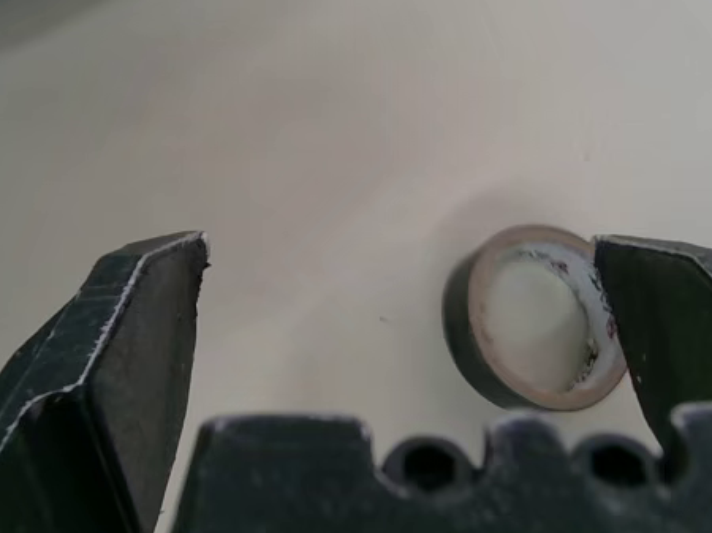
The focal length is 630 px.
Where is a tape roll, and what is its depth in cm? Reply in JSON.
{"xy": [554, 249], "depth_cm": 18.5}
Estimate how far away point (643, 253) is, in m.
0.086
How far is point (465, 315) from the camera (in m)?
0.174
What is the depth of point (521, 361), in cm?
17.8
